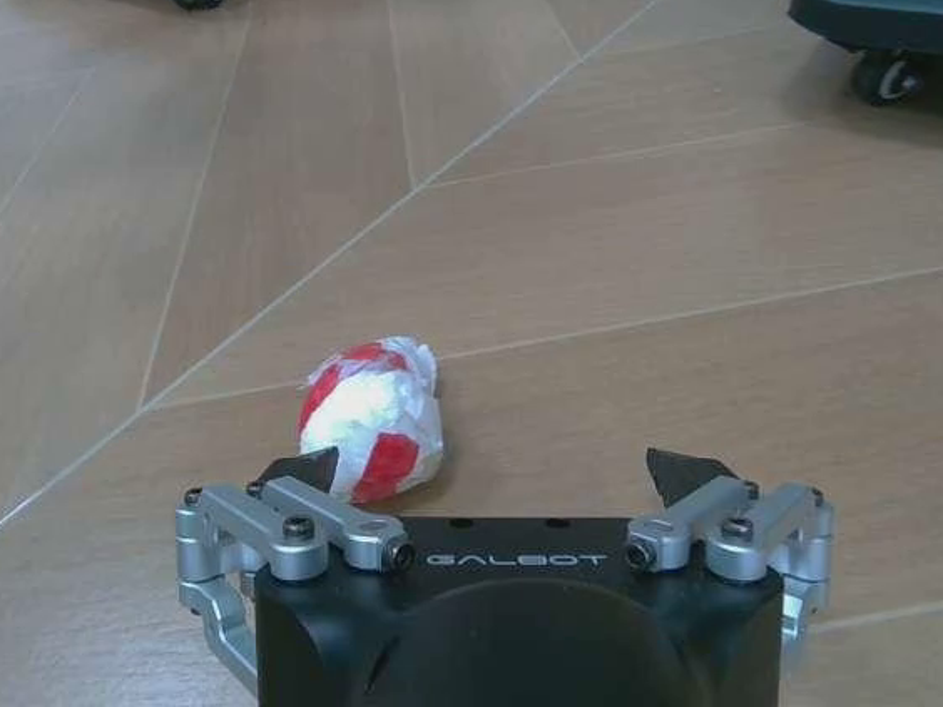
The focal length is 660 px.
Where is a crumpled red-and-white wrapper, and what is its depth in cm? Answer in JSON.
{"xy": [372, 415], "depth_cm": 22.9}
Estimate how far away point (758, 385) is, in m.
0.275
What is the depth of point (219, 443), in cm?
28.8
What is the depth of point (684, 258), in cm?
33.5
